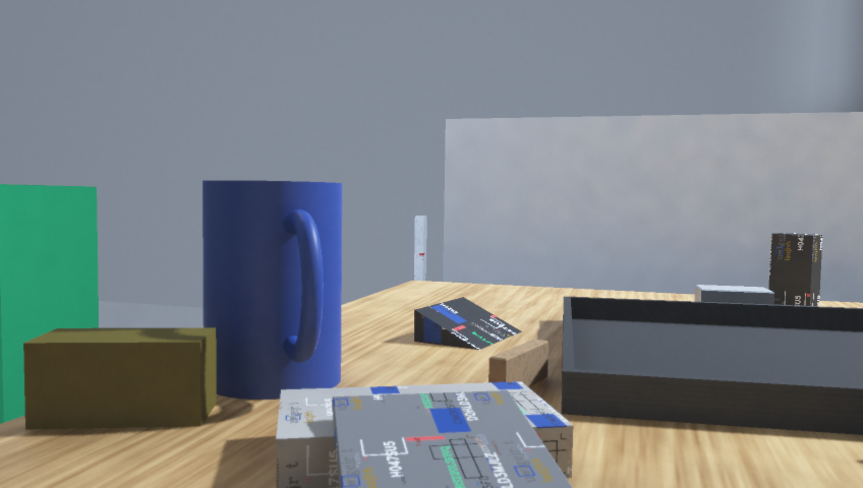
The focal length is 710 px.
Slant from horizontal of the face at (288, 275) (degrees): 90
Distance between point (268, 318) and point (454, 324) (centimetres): 18.3
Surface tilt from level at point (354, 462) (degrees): 9
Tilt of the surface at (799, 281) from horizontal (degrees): 90
